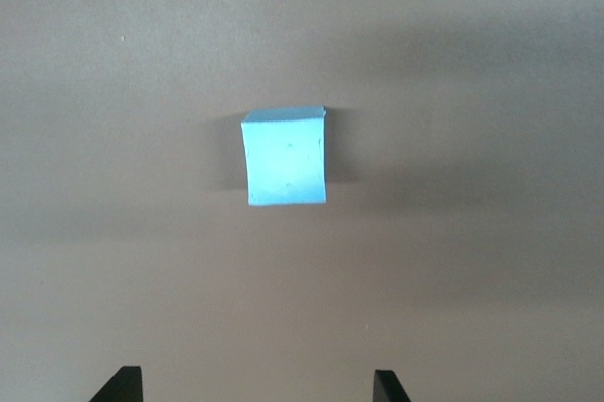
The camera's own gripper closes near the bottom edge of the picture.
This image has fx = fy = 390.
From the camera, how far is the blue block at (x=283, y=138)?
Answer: The blue block at (x=283, y=138) lies at roughly 27.1 cm from the camera.
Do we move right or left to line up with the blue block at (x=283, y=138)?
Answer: To reach the blue block at (x=283, y=138), the hand has to go right.
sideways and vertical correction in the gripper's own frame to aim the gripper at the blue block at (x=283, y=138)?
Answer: The alignment correction needed for the blue block at (x=283, y=138) in the tool frame is 1.0 cm to the right and 12.5 cm up.
